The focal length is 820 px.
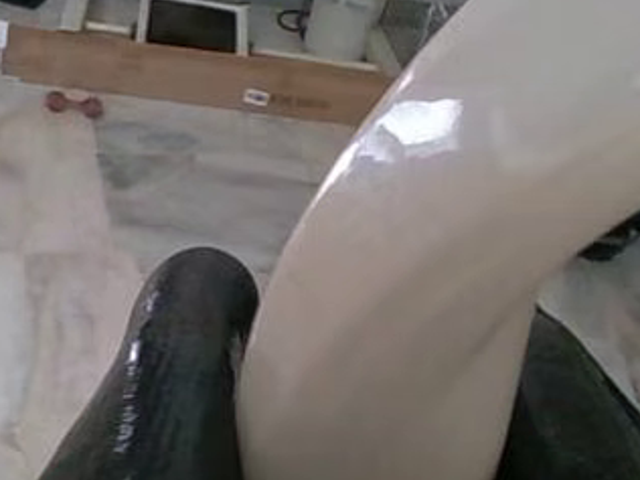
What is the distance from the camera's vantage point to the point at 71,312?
1081mm

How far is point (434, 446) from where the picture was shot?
0.197ft

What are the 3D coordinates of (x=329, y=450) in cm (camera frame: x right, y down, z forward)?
(0.1, 1.5, 6.0)

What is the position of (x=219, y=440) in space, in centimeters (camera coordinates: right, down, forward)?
(-0.8, 1.5, 6.2)

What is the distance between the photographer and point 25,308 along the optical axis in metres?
1.065

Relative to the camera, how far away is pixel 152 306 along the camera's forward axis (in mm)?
80

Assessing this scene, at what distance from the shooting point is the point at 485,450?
0.063 meters

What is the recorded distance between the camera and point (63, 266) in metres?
1.153

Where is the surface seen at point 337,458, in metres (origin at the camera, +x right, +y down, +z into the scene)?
(0.001, 0.016, 0.060)

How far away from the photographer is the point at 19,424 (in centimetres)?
91.2

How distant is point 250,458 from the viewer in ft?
0.207

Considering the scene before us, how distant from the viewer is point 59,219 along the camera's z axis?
124.1cm
